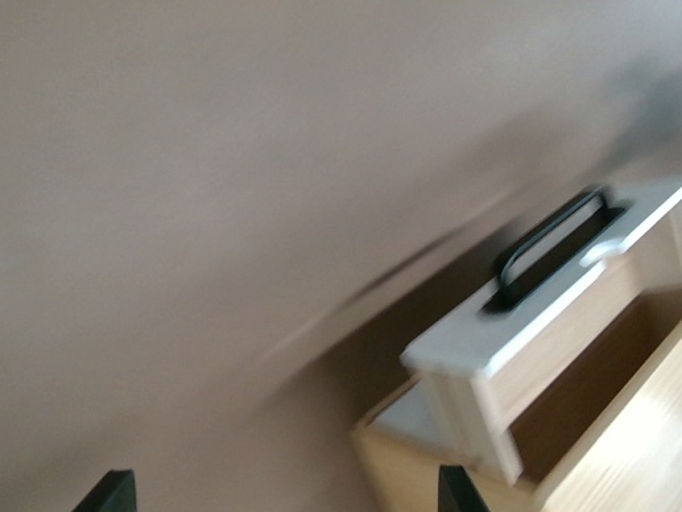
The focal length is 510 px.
Between the surface at (60, 360) and the surface at (457, 445), how much farther out is the latter, in cm? Number only.
5.5
Of the surface at (591, 352) and the drawer at (557, 280), which lies nearer to the camera?
drawer at (557, 280)
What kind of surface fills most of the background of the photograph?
A plain, pale surface
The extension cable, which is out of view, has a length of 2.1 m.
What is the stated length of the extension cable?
The stated length of the extension cable is 2.1 m.
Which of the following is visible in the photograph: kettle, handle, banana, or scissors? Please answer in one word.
Handle
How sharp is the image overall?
The image is rather blurry and lacks fine detail.
